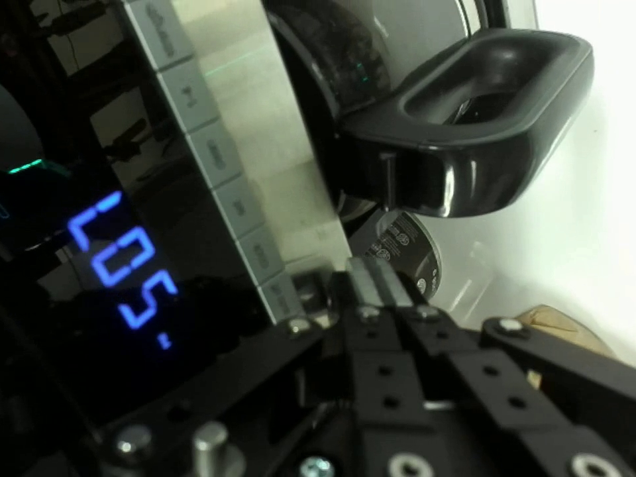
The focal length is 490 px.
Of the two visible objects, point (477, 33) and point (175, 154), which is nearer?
point (175, 154)

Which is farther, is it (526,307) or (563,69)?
(526,307)

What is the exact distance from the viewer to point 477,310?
0.48 meters

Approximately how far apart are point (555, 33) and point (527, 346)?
7.55 inches

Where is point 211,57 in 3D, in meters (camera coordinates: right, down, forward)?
(-0.028, -0.048, 0.127)

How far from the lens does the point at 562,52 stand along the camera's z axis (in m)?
0.23

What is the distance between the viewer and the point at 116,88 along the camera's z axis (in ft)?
0.35

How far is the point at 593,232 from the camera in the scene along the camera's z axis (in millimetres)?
372

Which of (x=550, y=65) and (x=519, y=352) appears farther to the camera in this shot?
(x=550, y=65)

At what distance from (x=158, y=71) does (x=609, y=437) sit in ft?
0.42

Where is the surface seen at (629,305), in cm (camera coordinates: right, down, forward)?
(23.4, 5.0, 38.6)

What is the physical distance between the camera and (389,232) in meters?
0.43

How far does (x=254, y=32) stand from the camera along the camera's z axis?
0.444 ft

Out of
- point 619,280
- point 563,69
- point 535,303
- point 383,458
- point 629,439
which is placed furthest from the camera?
point 535,303

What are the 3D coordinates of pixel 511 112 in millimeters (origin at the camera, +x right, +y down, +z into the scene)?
(68, -45, 179)

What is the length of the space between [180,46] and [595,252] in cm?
35.9

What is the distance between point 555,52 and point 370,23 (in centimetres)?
8.5

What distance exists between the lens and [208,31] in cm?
12.5

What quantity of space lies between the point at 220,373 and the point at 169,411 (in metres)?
0.01

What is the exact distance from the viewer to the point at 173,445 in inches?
3.18

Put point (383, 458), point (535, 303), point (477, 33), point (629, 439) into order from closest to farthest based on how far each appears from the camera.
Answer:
1. point (383, 458)
2. point (629, 439)
3. point (477, 33)
4. point (535, 303)

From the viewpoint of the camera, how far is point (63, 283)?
10.3 centimetres

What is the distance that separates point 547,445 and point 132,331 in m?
0.09
